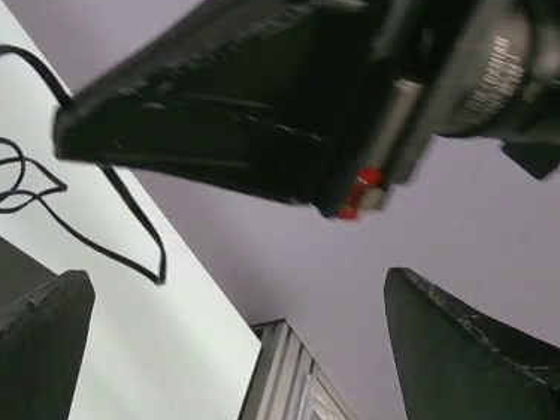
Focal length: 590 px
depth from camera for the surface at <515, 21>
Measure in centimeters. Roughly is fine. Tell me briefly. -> Around 19 cm.
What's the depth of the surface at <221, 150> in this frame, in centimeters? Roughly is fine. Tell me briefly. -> Depth: 18 cm.
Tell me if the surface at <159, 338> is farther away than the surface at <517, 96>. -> Yes
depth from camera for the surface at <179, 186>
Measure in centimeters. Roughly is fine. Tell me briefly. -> Roughly 63 cm.
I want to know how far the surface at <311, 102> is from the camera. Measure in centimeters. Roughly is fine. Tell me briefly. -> Looks like 18 cm.
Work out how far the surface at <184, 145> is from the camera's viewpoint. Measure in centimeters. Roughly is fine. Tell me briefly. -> Around 18 cm.
